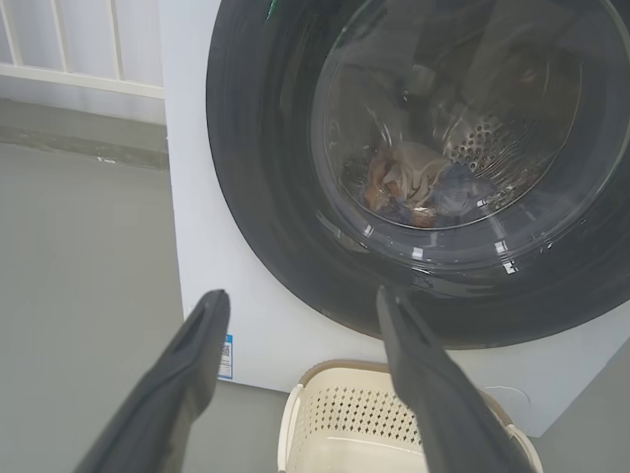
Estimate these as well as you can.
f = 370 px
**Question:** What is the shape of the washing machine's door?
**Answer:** Round

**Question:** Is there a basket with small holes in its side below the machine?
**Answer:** Yes, there is.

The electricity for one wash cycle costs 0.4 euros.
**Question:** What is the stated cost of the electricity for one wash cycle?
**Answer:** The electricity for one wash cycle costs 0.4 euros.

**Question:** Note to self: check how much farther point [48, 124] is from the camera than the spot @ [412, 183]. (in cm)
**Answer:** about 63.8 centimetres

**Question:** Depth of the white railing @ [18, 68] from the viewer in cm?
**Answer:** about 105.8 centimetres

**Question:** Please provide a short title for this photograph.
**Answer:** Gripper Before a Front-Loading Washing Machine

